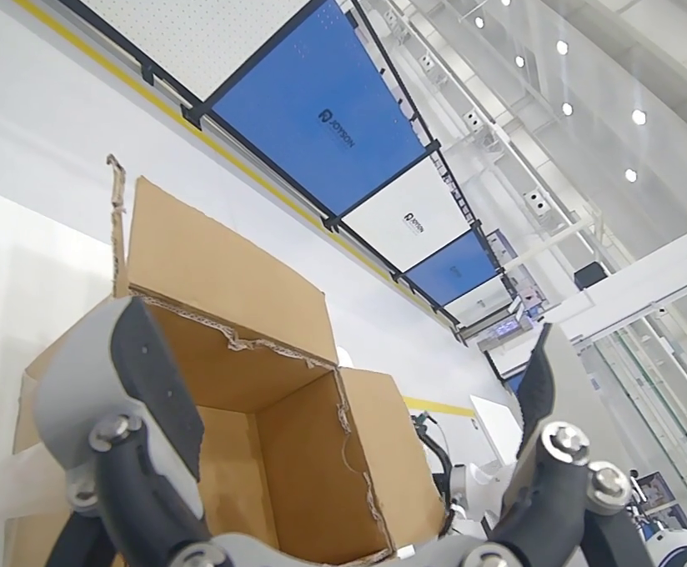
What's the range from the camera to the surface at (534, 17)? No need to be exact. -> It's about 573 cm away.
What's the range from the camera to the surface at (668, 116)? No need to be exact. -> It's about 463 cm away.
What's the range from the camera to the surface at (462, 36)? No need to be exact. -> It's about 666 cm away.
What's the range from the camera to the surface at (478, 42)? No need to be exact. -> It's about 663 cm away.
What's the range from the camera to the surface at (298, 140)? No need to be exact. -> It's about 261 cm away.
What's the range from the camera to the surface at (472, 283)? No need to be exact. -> It's about 454 cm away.
